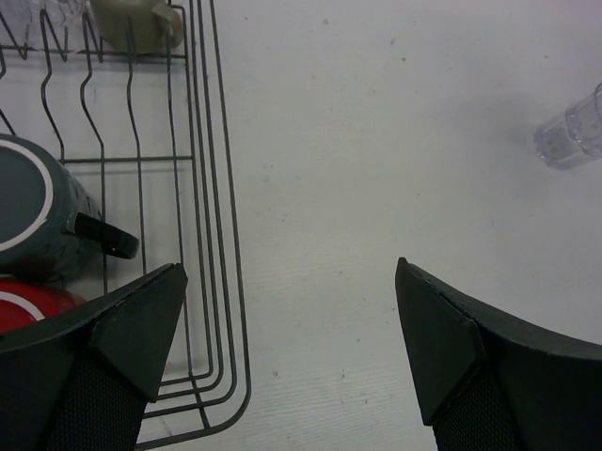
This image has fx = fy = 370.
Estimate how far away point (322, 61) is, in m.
0.429
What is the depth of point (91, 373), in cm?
8.5
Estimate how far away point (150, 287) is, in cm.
11.6
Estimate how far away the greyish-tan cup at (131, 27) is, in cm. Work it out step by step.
True span ≈ 7.5 cm
Edge pixels: (97, 27), (182, 27)
Span in the image = 182 - 97 = 85 px
Distance = focal length * true span / span in the image = 370 * 7.5 / 85 = 32.6 cm
